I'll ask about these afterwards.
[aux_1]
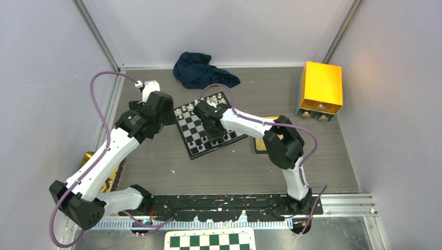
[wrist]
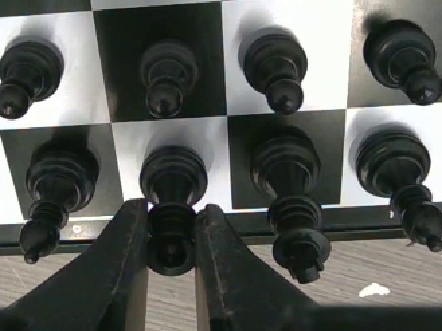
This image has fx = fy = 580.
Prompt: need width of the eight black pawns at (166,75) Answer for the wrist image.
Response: 1.4 cm wide.

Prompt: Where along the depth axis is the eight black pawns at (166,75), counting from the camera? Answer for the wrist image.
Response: Depth: 14.1 cm.

